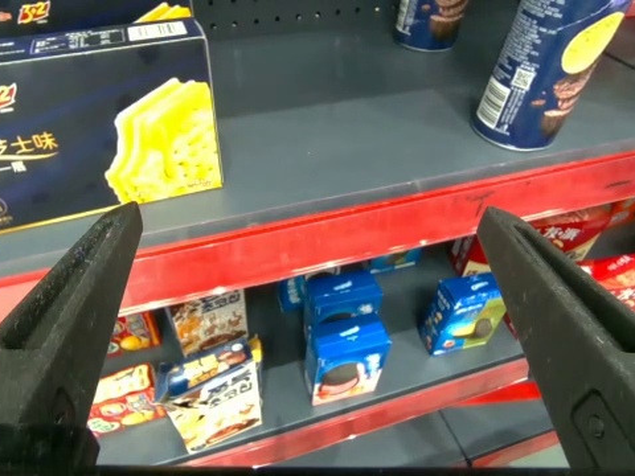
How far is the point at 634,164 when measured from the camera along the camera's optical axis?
38.0cm

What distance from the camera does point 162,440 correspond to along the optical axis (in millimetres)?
536

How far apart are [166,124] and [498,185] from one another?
243 millimetres

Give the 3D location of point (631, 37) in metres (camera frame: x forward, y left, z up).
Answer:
(0.535, -0.362, 0.232)

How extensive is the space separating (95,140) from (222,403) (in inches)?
14.16

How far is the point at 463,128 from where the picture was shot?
0.38 meters

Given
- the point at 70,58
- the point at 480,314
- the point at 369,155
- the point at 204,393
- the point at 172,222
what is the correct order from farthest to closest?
1. the point at 480,314
2. the point at 204,393
3. the point at 369,155
4. the point at 172,222
5. the point at 70,58

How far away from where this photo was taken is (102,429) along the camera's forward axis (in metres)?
0.53

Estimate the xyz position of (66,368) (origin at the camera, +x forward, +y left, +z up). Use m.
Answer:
(0.076, 0.047, -0.025)

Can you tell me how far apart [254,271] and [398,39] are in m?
0.34

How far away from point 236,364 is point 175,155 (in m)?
0.29

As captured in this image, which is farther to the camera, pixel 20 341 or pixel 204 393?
pixel 204 393

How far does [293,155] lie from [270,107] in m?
0.07

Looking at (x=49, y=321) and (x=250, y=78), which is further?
(x=250, y=78)

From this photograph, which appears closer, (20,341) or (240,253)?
(20,341)

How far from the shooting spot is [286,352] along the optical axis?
644mm

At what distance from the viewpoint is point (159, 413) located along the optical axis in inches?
21.59

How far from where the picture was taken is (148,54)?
22.0cm

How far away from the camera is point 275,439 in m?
0.56

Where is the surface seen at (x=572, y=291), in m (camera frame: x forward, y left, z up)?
(0.098, -0.055, -0.012)

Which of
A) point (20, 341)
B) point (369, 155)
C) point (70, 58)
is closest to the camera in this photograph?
point (20, 341)

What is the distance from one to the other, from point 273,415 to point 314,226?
0.39 m

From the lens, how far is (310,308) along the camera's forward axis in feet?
1.93
